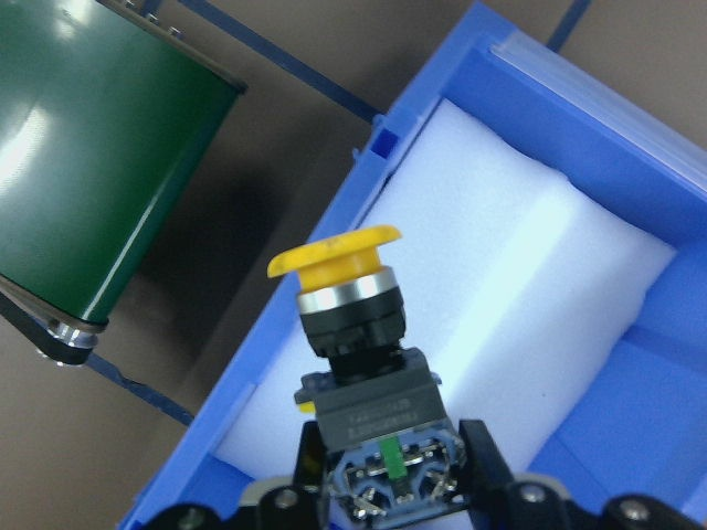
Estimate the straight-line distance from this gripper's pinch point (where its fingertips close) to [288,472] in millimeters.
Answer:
198

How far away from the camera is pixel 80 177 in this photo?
0.888ft

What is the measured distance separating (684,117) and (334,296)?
312 millimetres

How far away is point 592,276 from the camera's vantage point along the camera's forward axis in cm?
32.6

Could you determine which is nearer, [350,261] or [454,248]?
[350,261]

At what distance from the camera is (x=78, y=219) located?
27.3 cm

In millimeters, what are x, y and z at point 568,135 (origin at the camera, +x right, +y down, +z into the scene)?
(120, -73, 294)

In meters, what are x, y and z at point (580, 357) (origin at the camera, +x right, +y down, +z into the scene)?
(0.142, 0.062, 0.329)

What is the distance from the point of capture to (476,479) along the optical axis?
0.130 metres

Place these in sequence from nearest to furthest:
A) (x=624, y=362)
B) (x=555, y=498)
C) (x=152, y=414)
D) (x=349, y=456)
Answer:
(x=555, y=498) → (x=349, y=456) → (x=624, y=362) → (x=152, y=414)

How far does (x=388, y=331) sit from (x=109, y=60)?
22.3 cm

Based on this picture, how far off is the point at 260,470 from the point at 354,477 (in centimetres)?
22.4

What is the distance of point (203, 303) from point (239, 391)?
0.455 ft

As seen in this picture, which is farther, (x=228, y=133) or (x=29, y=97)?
(x=228, y=133)

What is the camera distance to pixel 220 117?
0.280 meters

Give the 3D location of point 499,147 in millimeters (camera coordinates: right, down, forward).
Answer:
(88, -72, 320)

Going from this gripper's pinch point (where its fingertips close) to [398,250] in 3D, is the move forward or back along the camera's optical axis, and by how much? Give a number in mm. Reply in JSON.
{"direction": "forward", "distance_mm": 167}

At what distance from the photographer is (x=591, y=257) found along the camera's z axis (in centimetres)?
32.5

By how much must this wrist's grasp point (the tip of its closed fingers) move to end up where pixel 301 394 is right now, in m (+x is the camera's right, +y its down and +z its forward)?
(-0.027, -0.023, -0.019)

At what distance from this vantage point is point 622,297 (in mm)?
326

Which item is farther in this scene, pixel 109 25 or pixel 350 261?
pixel 109 25

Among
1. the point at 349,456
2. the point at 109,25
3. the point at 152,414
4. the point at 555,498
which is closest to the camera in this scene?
the point at 555,498

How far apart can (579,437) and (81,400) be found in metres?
0.325

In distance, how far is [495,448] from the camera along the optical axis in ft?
0.448

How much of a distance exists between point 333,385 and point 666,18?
0.337 m

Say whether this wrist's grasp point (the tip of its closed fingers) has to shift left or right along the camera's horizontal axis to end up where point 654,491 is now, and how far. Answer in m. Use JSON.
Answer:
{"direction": "right", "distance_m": 0.133}

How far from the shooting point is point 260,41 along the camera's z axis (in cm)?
32.7
